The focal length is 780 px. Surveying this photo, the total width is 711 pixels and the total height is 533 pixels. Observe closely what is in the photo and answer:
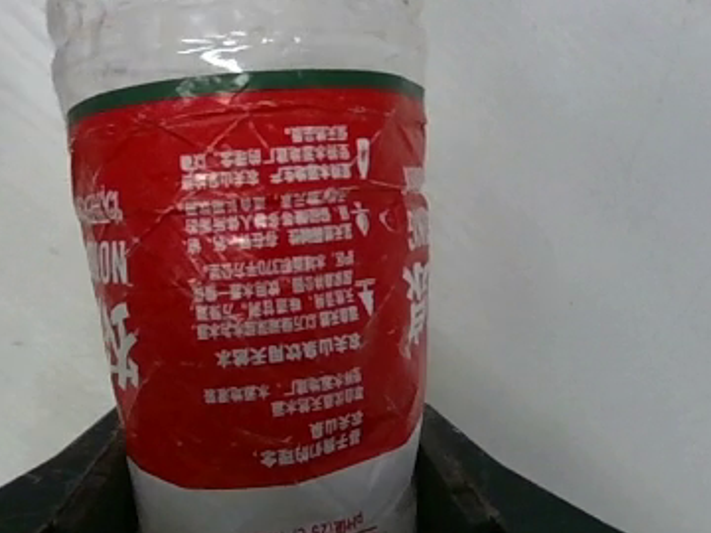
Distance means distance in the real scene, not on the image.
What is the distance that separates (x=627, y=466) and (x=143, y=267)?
0.161 metres

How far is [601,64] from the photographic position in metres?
0.207

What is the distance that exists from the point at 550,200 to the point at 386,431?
11.6 cm

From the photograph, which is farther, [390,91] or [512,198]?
[512,198]

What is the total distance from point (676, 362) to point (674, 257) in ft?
0.091

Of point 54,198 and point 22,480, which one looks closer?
point 22,480

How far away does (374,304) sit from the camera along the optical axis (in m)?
0.104

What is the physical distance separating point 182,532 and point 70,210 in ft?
0.364

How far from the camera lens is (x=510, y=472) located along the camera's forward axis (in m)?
0.103

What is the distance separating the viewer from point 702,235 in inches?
8.39

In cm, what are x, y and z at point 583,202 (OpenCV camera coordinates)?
(5.8, -1.6, 20.8)

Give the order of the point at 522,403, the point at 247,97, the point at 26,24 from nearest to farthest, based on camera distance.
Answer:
the point at 247,97 < the point at 26,24 < the point at 522,403

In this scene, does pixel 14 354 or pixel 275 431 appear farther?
pixel 14 354

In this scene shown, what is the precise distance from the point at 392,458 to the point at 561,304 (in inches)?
4.38

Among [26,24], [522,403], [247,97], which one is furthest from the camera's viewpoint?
[522,403]

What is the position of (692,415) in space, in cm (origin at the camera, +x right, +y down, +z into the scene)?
(8.9, 4.0, 21.5)

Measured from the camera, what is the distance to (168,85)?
3.74 inches

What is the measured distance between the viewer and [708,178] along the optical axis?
213mm

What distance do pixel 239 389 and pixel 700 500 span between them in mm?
166

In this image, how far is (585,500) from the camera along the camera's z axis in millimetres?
212

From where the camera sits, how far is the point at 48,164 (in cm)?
18.9

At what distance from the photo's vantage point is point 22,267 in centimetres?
18.9

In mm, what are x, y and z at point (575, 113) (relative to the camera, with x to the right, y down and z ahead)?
(56, -39, 207)
